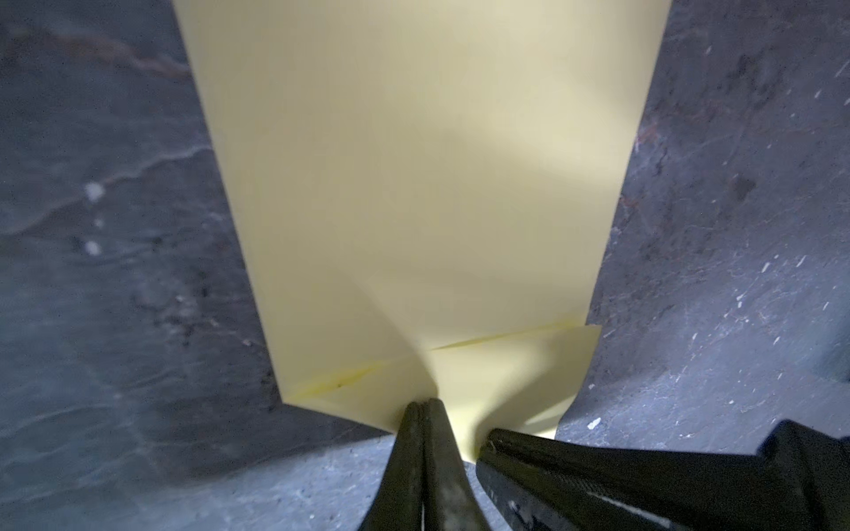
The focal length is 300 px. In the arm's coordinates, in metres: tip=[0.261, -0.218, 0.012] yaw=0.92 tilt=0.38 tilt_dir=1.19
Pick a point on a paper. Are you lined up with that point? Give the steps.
Paper: at (491, 172)
Spot straight below the gripper: (418, 415)
Offset right in the picture ≈ 0.019 m
Offset up in the picture ≈ 0.072 m
Picture right, in the arm's axes = (cos(yaw), sin(yaw)) = (cos(0.92), sin(0.92)) = (0.606, 0.796)
Picture up, in the arm's axes = (-sin(yaw), cos(yaw)) = (-0.796, 0.606)
Move = offset right * picture right + offset up * picture up = 0.019 * (0.606, 0.796) + 0.072 * (-0.796, 0.606) = (-0.046, 0.059) m
New position = tip + move = (0.261, -0.218) + (-0.046, 0.059) = (0.215, -0.159) m
Distance to move = sqrt((-0.046)^2 + 0.059^2) = 0.075 m
Lined up (within 0.02 m)? 0.075 >= 0.02, so no
